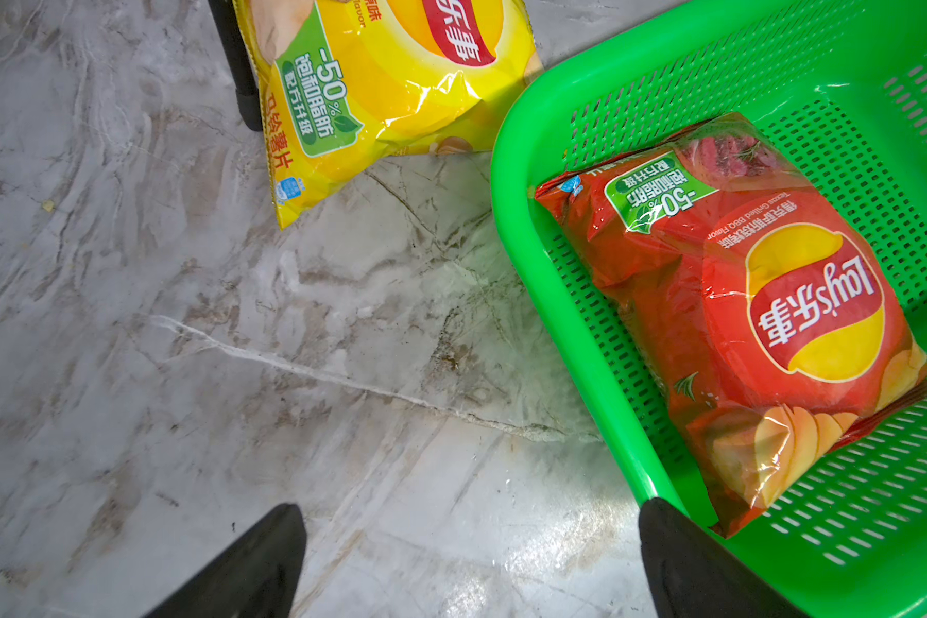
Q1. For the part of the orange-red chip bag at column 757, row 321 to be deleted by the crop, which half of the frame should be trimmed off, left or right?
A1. Right

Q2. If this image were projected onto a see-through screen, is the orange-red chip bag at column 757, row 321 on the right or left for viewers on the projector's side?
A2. Right

